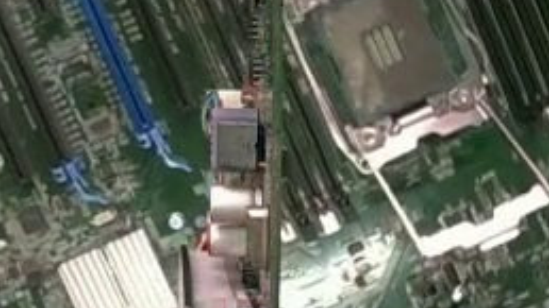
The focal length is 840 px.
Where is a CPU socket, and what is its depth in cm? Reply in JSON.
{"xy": [381, 39], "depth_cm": 38.9}
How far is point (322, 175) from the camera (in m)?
0.389
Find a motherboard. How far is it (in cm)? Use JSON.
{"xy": [41, 47], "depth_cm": 38.7}
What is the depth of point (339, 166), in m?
0.391
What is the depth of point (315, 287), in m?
0.395
